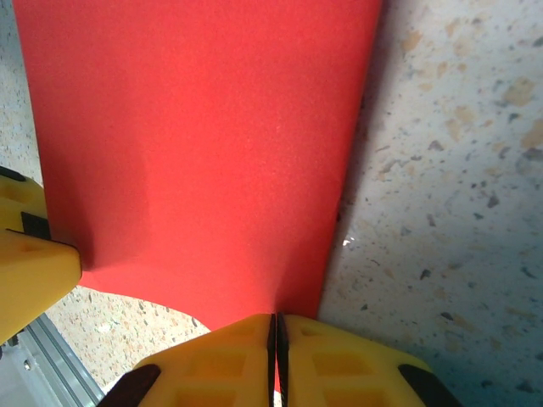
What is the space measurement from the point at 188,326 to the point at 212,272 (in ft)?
0.12

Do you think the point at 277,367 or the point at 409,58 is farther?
the point at 277,367

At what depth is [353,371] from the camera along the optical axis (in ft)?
0.22

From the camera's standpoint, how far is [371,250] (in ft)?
0.24

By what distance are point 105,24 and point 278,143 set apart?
0.184 ft

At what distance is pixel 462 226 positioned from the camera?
6.1cm

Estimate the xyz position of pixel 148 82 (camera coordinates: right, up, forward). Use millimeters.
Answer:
(-33, 33, 87)

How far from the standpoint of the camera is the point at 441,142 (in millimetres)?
60

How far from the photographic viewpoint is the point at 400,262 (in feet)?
0.23

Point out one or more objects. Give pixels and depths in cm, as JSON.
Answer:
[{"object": "paper", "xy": [204, 153], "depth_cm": 8.9}]

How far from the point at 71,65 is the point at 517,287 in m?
0.12

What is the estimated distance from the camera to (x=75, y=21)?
8.8cm

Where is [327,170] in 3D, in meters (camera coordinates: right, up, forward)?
(0.012, 0.008, 0.073)

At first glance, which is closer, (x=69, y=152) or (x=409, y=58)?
(x=409, y=58)

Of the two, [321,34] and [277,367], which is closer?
[321,34]

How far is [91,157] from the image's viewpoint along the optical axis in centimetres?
10.4

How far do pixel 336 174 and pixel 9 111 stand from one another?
0.794 ft

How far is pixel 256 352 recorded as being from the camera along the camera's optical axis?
6.8cm
